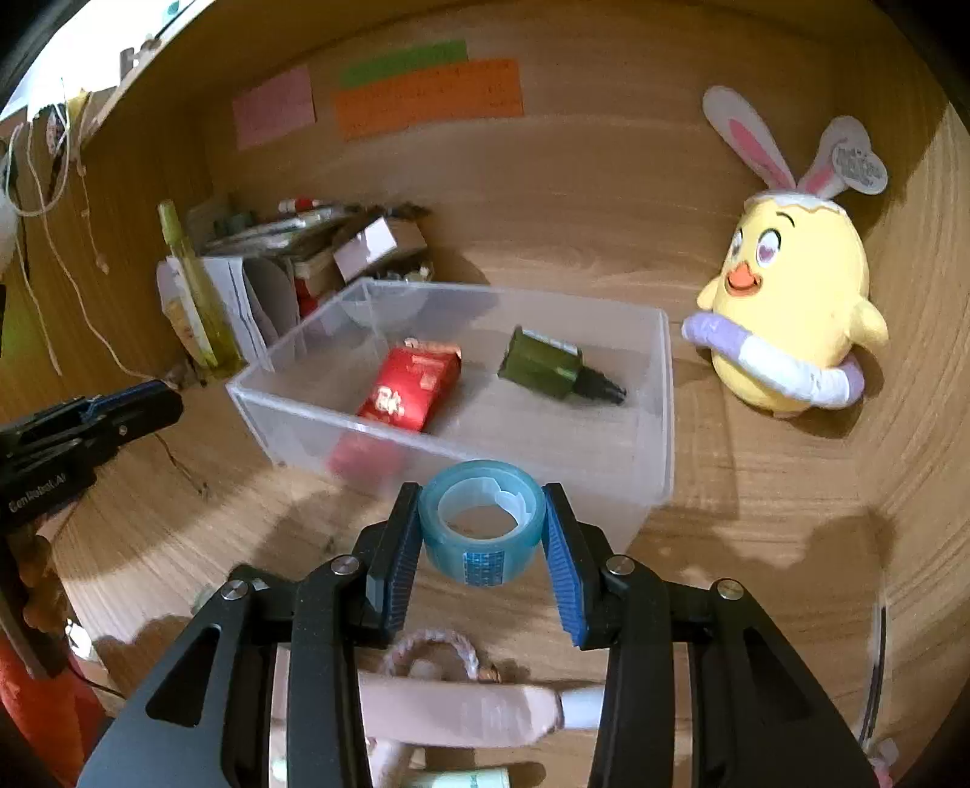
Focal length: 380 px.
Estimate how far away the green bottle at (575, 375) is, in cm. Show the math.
Actual size: about 9.2 cm
Opposite edges: (507, 350), (626, 395)
Size in the image = sqrt((626 - 507)^2 + (395 - 350)^2) = 127 px
Depth = focal length * actual size / size in the image = 380 * 9.2 / 127 = 27.5 cm
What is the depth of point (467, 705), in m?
0.113
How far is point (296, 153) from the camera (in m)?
0.346
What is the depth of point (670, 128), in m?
0.235
